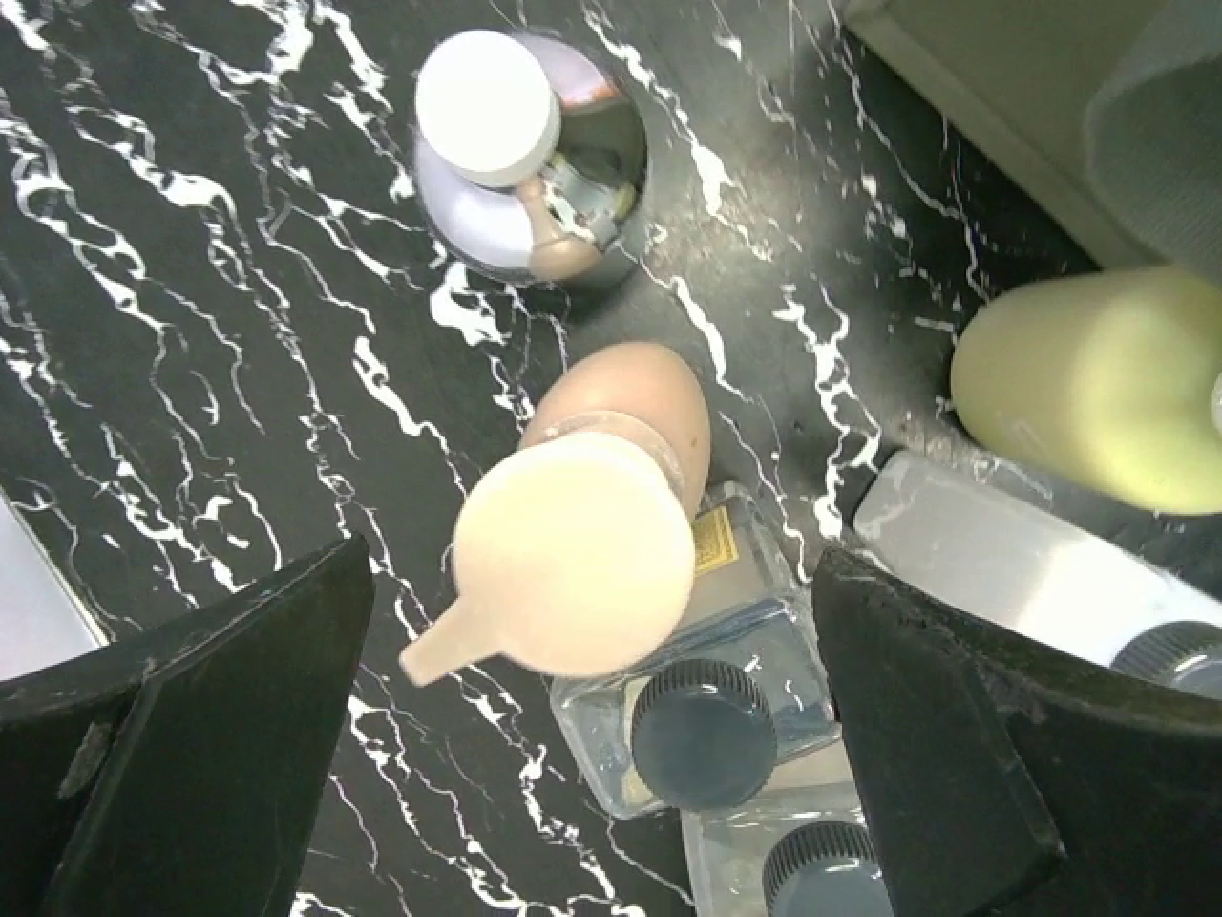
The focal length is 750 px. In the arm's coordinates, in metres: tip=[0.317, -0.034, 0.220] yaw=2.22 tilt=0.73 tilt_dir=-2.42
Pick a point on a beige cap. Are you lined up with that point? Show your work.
Beige cap: pixel (575, 553)
Spot straight below the gripper: (588, 558)
Offset right in the picture ≈ -0.002 m
Offset up in the picture ≈ 0.003 m
Picture right, in the arm's axes = (cos(yaw), sin(yaw)) = (cos(2.22), sin(2.22)) = (-0.605, 0.797)
Picture up, in the arm's axes = (-sin(yaw), cos(yaw)) = (-0.797, -0.605)
Move = offset right · picture right + offset up · picture up = -0.002 · (-0.605, 0.797) + 0.003 · (-0.797, -0.605) = (-0.001, -0.003) m
New position = tip + move = (0.317, -0.034) + (-0.001, -0.003) = (0.316, -0.037) m
Length of the move = √((-0.001)² + (-0.003)²) = 0.003 m
Lined up (within 0.02 m)? 0.003 < 0.02, so yes
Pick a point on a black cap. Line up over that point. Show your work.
Black cap: pixel (701, 717)
Spot straight below the gripper: (588, 558)
Offset right in the picture ≈ 0.025 m
Offset up in the picture ≈ -0.044 m
Picture right, in the arm's axes = (cos(yaw), sin(yaw)) = (cos(2.22), sin(2.22)) = (-0.605, 0.797)
Picture up, in the arm's axes = (-sin(yaw), cos(yaw)) = (-0.797, -0.605)
Move = offset right · picture right + offset up · picture up = 0.025 · (-0.605, 0.797) + (-0.044) · (-0.797, -0.605) = (0.020, 0.047) m
New position = tip + move = (0.317, -0.034) + (0.020, 0.047) = (0.337, 0.013) m
Length of the move = √(0.020² + 0.047²) = 0.051 m
Lined up already (within 0.02 m)? 0.051 ≥ 0.02, so no
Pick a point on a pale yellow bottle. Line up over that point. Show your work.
Pale yellow bottle: pixel (1083, 377)
Spot straight below the gripper: (588, 558)
Offset right in the picture ≈ 0.141 m
Offset up in the picture ≈ 0.035 m
Picture right, in the arm's axes = (cos(yaw), sin(yaw)) = (cos(2.22), sin(2.22)) = (-0.605, 0.797)
Picture up, in the arm's axes = (-sin(yaw), cos(yaw)) = (-0.797, -0.605)
Move = offset right · picture right + offset up · picture up = 0.141 · (-0.605, 0.797) + 0.035 · (-0.797, -0.605) = (-0.113, 0.091) m
New position = tip + move = (0.317, -0.034) + (-0.113, 0.091) = (0.204, 0.057) m
Length of the move = √((-0.113)² + 0.091²) = 0.145 m
Lined up already (within 0.02 m)? 0.145 ≥ 0.02, so no
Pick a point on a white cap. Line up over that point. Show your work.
White cap: pixel (485, 100)
Spot straight below the gripper: (588, 558)
Offset right in the picture ≈ -0.027 m
Offset up in the picture ≈ 0.098 m
Picture right, in the arm's axes = (cos(yaw), sin(yaw)) = (cos(2.22), sin(2.22)) = (-0.605, 0.797)
Picture up, in the arm's axes = (-sin(yaw), cos(yaw)) = (-0.797, -0.605)
Move = offset right · picture right + offset up · picture up = -0.027 · (-0.605, 0.797) + 0.098 · (-0.797, -0.605) = (-0.062, -0.081) m
New position = tip + move = (0.317, -0.034) + (-0.062, -0.081) = (0.255, -0.115) m
Length of the move = √((-0.062)² + (-0.081)²) = 0.102 m
Lined up already (within 0.02 m)? 0.102 ≥ 0.02, so no
